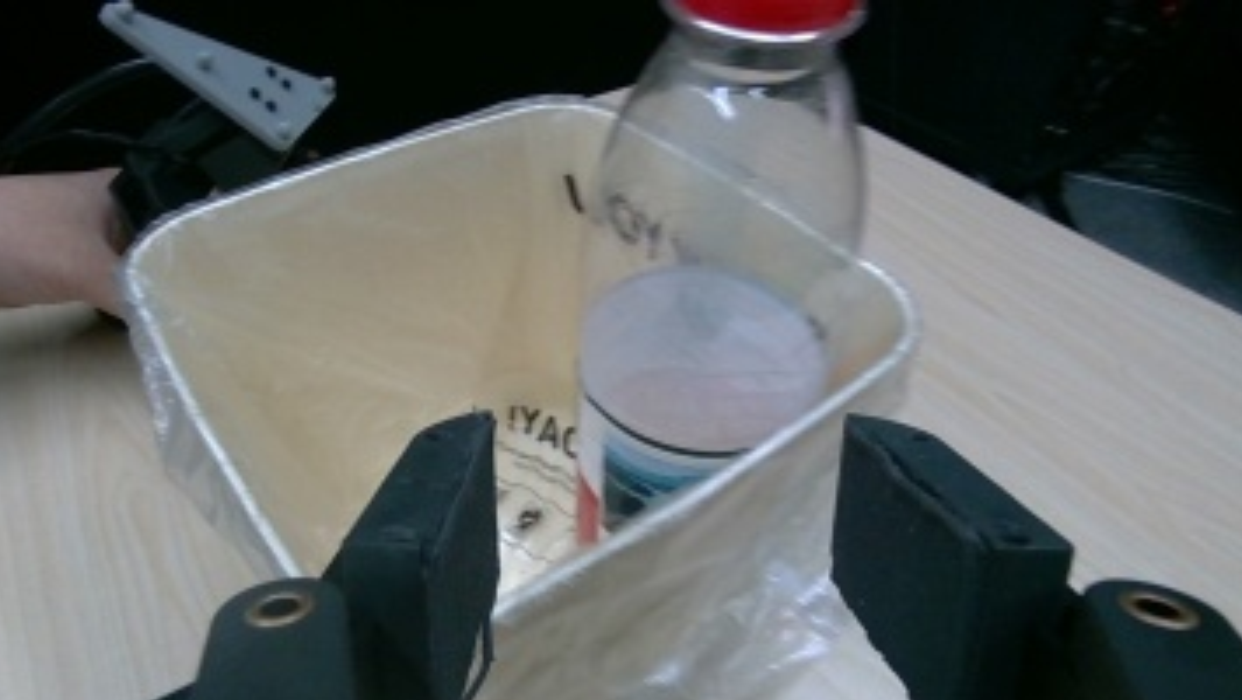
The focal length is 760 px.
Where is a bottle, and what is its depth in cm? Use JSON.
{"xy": [729, 180], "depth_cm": 13.3}
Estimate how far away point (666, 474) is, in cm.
17.5
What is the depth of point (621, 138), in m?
0.147
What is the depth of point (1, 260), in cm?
30.9
